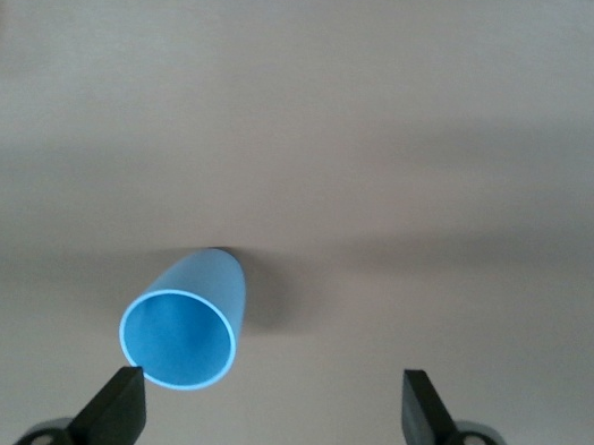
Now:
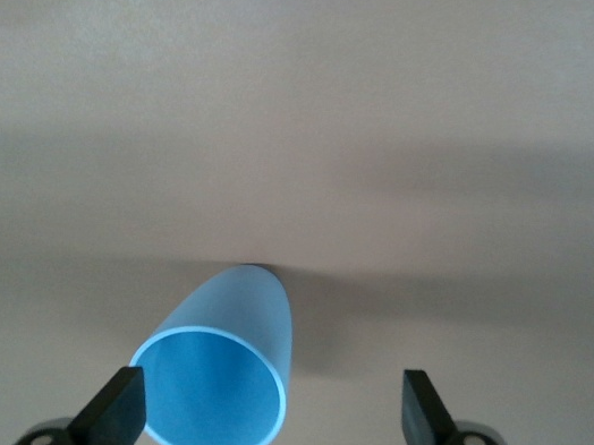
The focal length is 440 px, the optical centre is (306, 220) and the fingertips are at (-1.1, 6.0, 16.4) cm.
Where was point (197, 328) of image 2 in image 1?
[172, 291]
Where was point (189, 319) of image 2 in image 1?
[165, 286]
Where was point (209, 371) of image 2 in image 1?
[183, 325]
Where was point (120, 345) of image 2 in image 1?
[113, 318]
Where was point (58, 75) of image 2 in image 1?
[47, 112]
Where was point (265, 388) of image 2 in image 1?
[224, 336]
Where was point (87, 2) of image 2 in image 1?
[66, 55]
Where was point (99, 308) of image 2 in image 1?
[92, 290]
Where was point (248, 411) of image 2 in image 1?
[212, 352]
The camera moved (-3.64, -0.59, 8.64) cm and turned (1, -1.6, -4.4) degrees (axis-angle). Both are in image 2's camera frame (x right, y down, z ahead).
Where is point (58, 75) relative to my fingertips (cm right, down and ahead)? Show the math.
Same point in image 1: (47, 112)
Lens distortion: small
Corrected for the turn = (47, 112) rotated by (-1, 1.6, 4.4) degrees = (73, 103)
Disparity in y = 103 - 75 = 28 px
Pixels from centre = 103 - 220 = -117 px
Depth = (focal length · move down - pixels from centre · move ahead) / disparity = (440 · (-0.59) - (-117) · 8.64) / 28 = (-259.6 - (-1010.88)) / 28 = 751.28 / 28 = 26.8 cm
Right of the camera ≈ -15.3 cm
Down from the camera ≈ -9.0 cm
From the fingertips = (right, down, depth) - fingertips = (-15.3, -9.0, 26.8) - (-1.1, 6.0, 16.4) = (-14.2, -15.0, 10.4) cm
Between the fingers? no
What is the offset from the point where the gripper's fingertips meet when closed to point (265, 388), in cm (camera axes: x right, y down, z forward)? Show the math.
Same point in image 1: (224, 336)
Lens distortion: small
Corrected for the turn = (224, 336) rotated by (-1, 1.6, 4.4) degrees = (227, 337)
Disparity in y = 337 - 388 = -51 px
Pixels from centre = 337 - 220 = 117 px
Depth = (focal length · move down - pixels from centre · move ahead) / disparity = (440 · (-0.59) - 117 · 8.64) / (-51) = (-259.6 - 1010.88) / (-51) = -1270.48 / (-51) = 24.9 cm
Right of the camera = (x - centre x) · depth / focal length = (265 - 306) · 24.9 / 440 = -2.3 cm
Down from the camera = (y - centre y) · depth / focal length = (388 - 220) · 24.9 / 440 = 9.5 cm
From the fingertips = (right, down, depth) - fingertips = (-2.3, 9.5, 24.9) - (-1.1, 6.0, 16.4) = (-1.2, 3.5, 8.5) cm
Between the fingers? no
